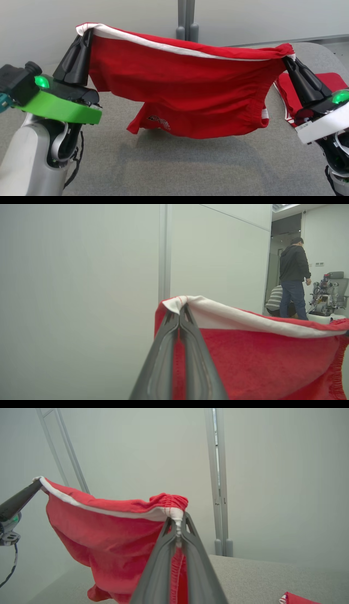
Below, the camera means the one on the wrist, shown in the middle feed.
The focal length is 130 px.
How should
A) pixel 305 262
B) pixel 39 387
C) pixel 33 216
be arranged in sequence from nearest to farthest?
pixel 33 216
pixel 39 387
pixel 305 262

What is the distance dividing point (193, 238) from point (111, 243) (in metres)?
0.432

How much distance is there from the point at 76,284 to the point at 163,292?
1.229 ft

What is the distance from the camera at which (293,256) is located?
5.796 feet

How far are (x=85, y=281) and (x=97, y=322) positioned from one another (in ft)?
0.573

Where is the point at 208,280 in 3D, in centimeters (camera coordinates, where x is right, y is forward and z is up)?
(21.5, 84.2, 11.3)

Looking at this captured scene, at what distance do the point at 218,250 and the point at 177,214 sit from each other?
13.28 inches

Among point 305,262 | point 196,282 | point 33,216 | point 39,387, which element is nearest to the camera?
point 33,216

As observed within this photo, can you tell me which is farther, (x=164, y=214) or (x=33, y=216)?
(x=164, y=214)

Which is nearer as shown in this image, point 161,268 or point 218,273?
point 161,268

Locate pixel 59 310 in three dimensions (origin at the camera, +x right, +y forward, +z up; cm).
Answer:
(-43.2, 47.8, -4.6)

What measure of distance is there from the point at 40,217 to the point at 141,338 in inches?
23.49

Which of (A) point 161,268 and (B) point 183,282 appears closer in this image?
(A) point 161,268

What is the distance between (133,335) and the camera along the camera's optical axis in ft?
2.101

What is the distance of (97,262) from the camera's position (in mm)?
519

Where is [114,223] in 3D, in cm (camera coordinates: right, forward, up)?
(-24.5, 52.7, 30.5)

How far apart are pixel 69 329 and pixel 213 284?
31.17 inches

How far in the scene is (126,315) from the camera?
2.004ft

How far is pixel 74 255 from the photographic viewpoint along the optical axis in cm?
47.7

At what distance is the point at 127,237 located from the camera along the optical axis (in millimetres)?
563

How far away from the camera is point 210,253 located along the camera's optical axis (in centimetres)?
81.2

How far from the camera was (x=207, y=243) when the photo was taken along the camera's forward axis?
2.594 feet

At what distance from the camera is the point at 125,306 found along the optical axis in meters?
0.602
